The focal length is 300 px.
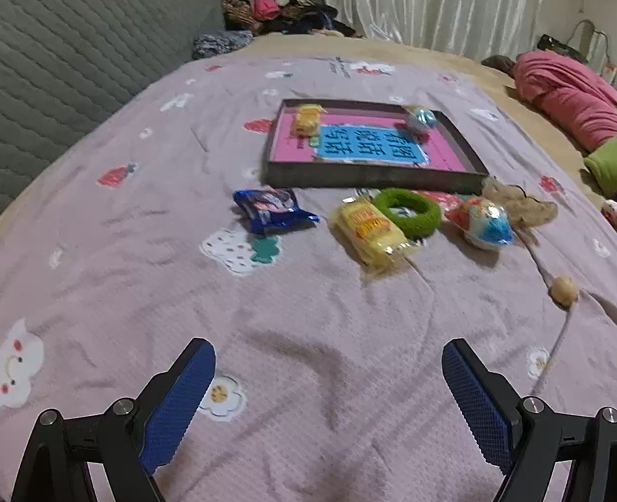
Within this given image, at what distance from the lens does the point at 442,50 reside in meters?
2.154

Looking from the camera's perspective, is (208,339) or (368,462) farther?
(208,339)

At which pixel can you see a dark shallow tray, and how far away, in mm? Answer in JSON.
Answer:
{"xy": [371, 176], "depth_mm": 371}

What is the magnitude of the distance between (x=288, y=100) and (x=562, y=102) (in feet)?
2.797

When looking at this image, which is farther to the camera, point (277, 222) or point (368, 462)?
point (277, 222)

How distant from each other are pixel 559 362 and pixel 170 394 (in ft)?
0.978

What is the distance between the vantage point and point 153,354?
205 millimetres

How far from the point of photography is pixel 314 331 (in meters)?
0.228

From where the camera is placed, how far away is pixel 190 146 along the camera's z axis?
1.445 feet

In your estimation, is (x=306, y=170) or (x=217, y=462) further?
(x=306, y=170)

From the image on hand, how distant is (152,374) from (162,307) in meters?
0.062

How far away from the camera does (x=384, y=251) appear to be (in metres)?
0.263

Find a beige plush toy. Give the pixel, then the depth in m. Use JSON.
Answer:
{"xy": [519, 205], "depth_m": 0.287}

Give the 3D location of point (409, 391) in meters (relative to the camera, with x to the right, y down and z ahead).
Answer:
(0.069, 0.097, 0.187)

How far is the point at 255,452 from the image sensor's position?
0.164 metres

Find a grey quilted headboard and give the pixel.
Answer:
[40,52]

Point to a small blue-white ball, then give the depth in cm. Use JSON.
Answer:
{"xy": [420, 119], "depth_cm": 44.5}

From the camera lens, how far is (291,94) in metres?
0.588

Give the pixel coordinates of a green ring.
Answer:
[408, 211]

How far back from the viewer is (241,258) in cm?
28.3

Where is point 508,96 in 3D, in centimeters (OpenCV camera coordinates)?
(71.3, -57.2, 82.7)

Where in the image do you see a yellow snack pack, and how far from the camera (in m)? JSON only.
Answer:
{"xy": [307, 120], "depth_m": 0.461}

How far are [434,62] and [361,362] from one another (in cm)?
132.5
